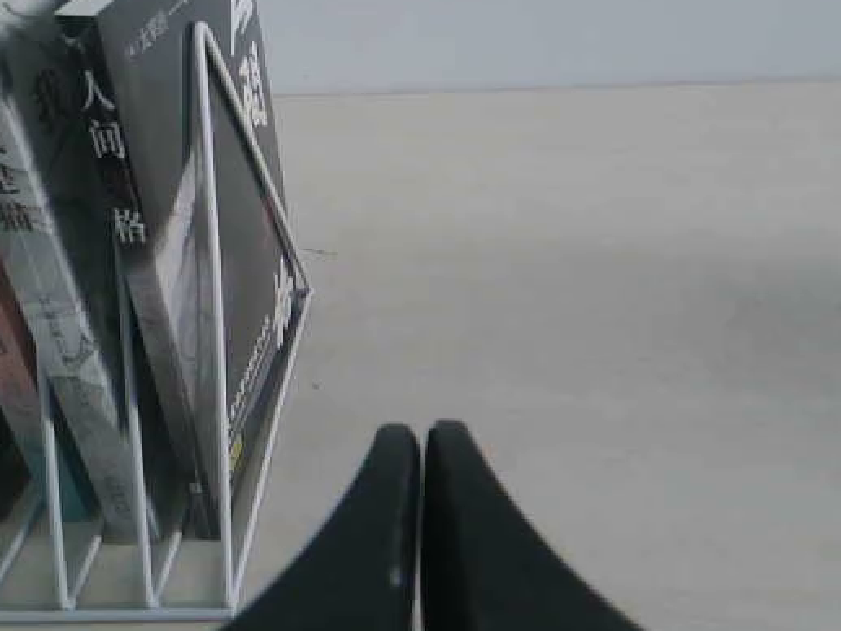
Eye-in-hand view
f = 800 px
lateral and vertical gripper move to the rack at [18, 570] (inches; use signs: + is right and down):
[-6.1, 5.8]
the rack at [18, 570] depth estimate (inches):
12.3
